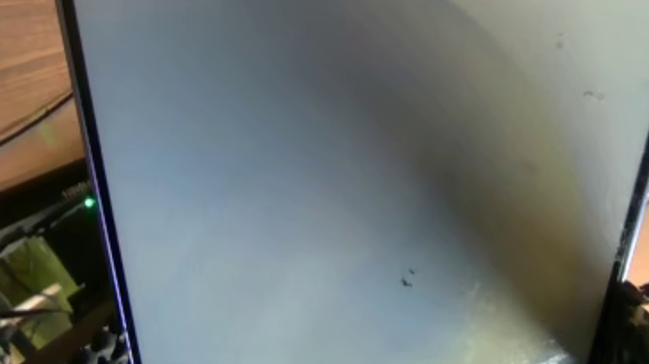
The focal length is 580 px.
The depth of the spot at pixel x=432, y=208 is 0.082 m.
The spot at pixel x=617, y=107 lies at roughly 0.073 m from the camera.
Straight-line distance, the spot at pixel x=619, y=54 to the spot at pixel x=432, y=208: 0.031 m.
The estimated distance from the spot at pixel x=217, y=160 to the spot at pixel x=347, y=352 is 0.038 m.
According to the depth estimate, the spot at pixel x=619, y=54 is 0.070 m from the camera.
